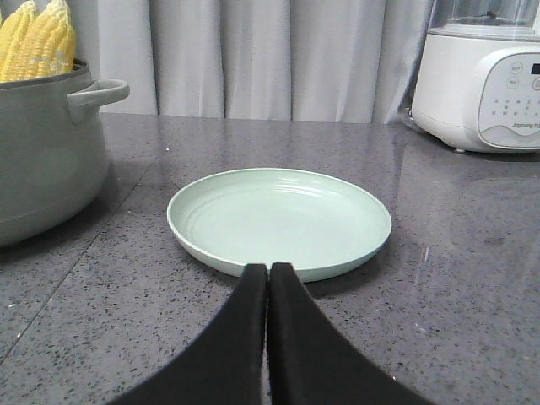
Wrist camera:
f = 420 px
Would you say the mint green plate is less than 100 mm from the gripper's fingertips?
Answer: nope
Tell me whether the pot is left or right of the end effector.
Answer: left
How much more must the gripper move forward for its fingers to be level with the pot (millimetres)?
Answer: 224 mm
